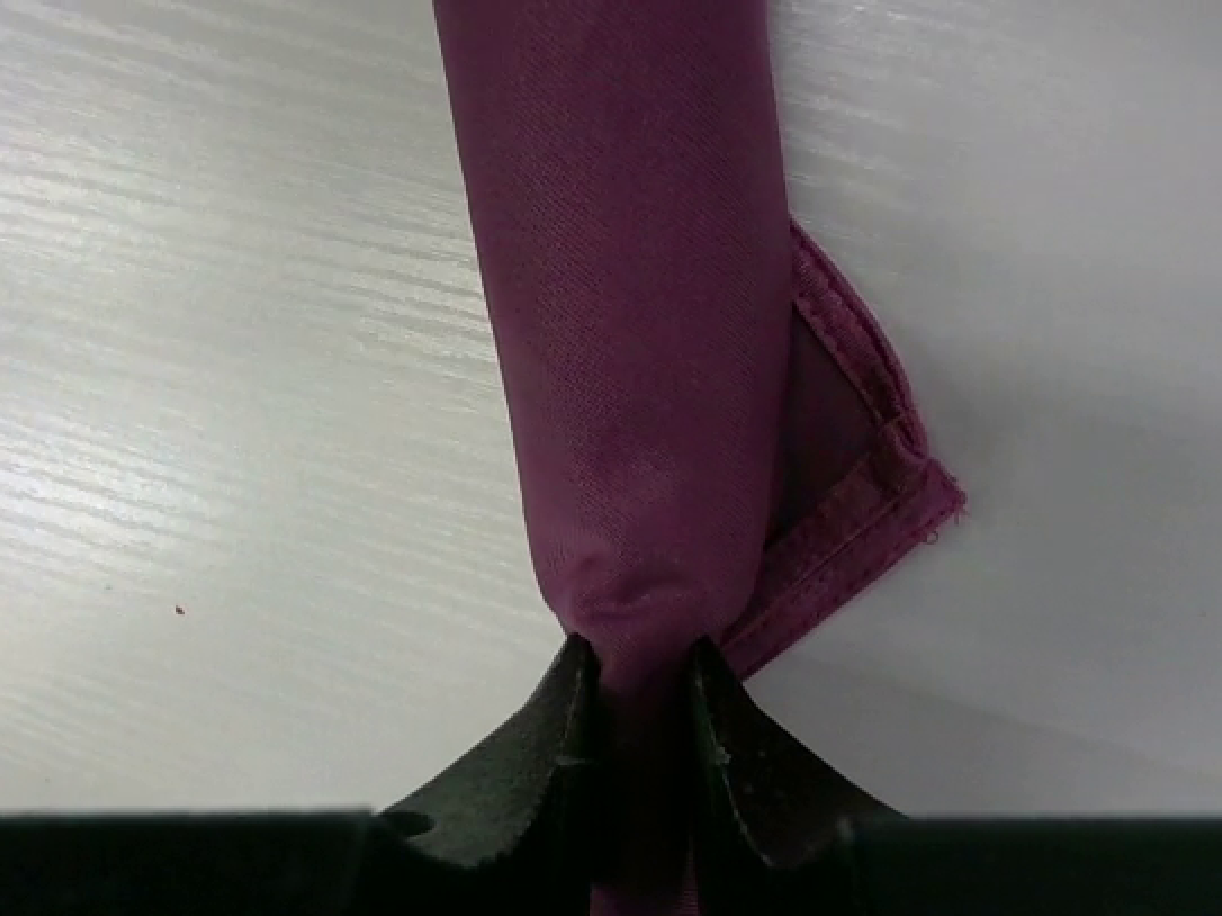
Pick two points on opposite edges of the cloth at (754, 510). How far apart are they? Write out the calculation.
Physical span ≈ 6.2 cm
Opposite edges: (532, 542), (953, 482)
Span in the image = sqrt((953 - 532)^2 + (542 - 482)^2) = 425 px
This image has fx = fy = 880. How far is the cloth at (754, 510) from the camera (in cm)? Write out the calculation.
Depth = focal length * physical span / span in the image = 880 * 6.2 / 425 = 12.8 cm
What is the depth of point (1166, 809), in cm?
14.3
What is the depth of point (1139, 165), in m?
0.112
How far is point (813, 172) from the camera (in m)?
0.122
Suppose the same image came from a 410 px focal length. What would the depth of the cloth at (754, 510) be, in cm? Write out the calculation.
Depth = focal length * physical span / span in the image = 410 * 6.2 / 425 = 6.0 cm
